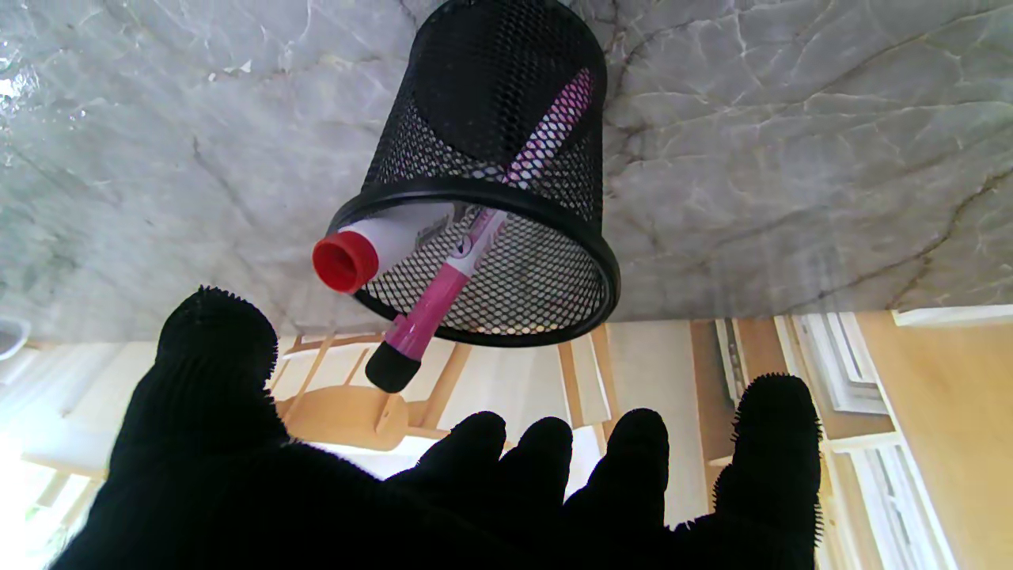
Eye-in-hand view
| true width of the red cap | 1.5 cm |
| less depth (the pink pen vs the red cap) | the red cap |
